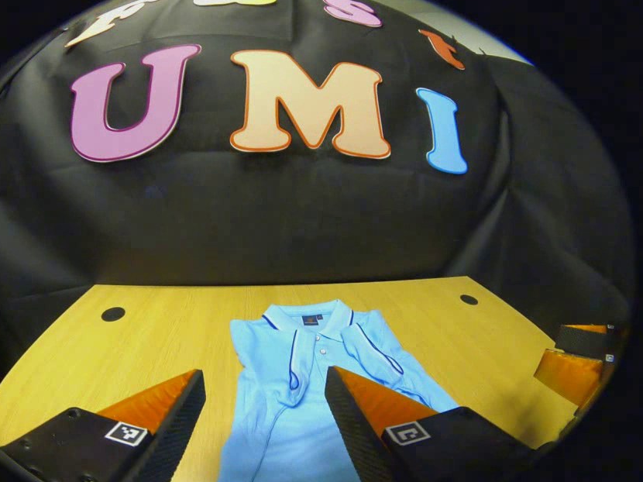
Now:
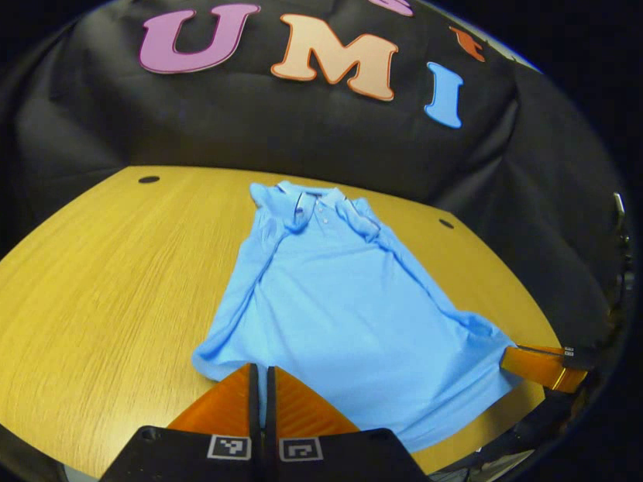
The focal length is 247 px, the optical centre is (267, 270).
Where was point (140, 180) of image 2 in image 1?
[103, 315]
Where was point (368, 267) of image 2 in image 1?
hidden
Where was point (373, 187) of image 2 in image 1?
[379, 276]
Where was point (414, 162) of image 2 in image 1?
[424, 232]
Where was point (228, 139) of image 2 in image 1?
[196, 249]
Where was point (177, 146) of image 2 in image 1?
[138, 260]
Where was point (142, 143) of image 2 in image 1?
[100, 258]
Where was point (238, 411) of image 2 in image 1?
on the gripper
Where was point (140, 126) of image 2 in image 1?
[93, 238]
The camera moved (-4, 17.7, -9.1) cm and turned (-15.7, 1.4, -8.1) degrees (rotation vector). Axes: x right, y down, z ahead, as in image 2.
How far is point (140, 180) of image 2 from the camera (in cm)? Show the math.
Match in image 1: (103, 315)
Lens distortion: too large to triangulate
Estimated depth ≈ 51.7 cm
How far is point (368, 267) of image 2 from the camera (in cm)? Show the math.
Match in image 1: hidden, so can't triangulate
Estimated depth ≈ 33.8 cm
